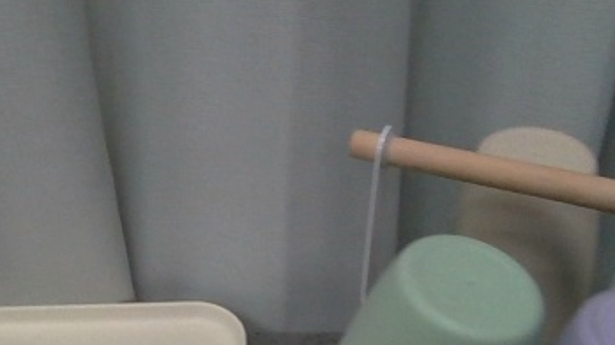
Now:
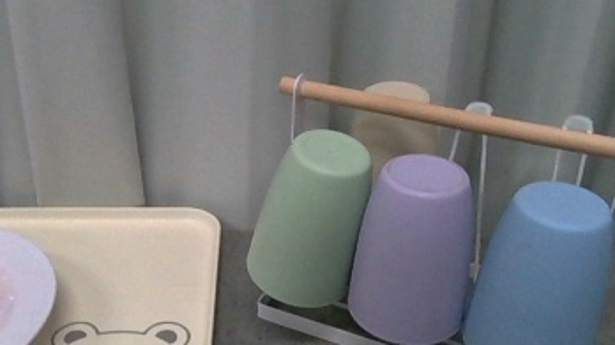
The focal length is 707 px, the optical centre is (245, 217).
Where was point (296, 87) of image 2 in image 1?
[380, 148]
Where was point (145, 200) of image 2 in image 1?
[134, 291]
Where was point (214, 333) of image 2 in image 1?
out of view
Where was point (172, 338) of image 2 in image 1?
out of view
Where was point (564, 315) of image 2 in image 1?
out of view
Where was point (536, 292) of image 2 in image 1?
out of view
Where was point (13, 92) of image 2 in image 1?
out of view
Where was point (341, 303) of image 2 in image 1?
out of view
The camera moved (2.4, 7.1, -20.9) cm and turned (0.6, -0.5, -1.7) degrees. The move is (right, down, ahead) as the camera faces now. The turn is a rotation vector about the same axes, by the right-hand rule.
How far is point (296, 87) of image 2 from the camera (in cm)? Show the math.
In image 1: (380, 148)
Lens distortion: small
Corrected for the turn = (380, 148) rotated by (-0.6, 0.5, 1.7) degrees = (388, 159)
Disparity in x = 388 - 296 = 92 px
Pixels from centre = 388 - 245 = 143 px
Depth = (focal length · move right - pixels from centre · move ahead) / disparity = (707 · 2.4 - 143 · (-20.9)) / 92 = (1696.8 - (-2988.7)) / 92 = 4685.5 / 92 = 50.9 cm
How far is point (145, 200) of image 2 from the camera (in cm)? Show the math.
In image 1: (134, 291)
Lens distortion: small
Corrected for the turn = (134, 291) rotated by (-0.6, 0.5, 1.7) degrees = (138, 295)
Disparity in y = 295 - 200 = 95 px
Pixels from centre = 295 - 217 = 78 px
Depth = (focal length · move down - pixels from centre · move ahead) / disparity = (707 · 7.1 - 78 · (-20.9)) / 95 = (5019.7 - (-1630.2)) / 95 = 6649.9 / 95 = 70.0 cm
